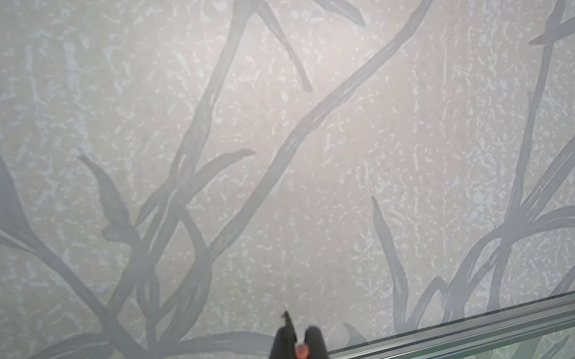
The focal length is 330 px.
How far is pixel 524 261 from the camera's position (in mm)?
512

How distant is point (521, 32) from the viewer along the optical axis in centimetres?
43.6

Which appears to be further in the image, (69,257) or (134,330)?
(134,330)

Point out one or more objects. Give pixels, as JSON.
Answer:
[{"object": "red-brown cable", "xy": [301, 353]}]

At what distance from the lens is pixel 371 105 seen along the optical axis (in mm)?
417

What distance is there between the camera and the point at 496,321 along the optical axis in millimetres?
487

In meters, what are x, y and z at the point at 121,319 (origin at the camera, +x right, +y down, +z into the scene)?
(-0.196, 0.154, 0.406)

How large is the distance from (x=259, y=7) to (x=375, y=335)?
0.444m

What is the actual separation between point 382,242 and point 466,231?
0.136 meters

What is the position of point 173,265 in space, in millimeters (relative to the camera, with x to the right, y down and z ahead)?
(-137, 96, 407)

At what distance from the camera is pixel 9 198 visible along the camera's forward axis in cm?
36.0

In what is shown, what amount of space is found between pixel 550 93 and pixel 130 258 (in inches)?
24.25

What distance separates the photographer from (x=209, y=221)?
1.332 ft

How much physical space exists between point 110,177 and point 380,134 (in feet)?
1.089

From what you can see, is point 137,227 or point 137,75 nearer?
point 137,75

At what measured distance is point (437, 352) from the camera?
0.464 m

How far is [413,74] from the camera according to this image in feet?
1.375

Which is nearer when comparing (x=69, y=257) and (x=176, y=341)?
(x=69, y=257)
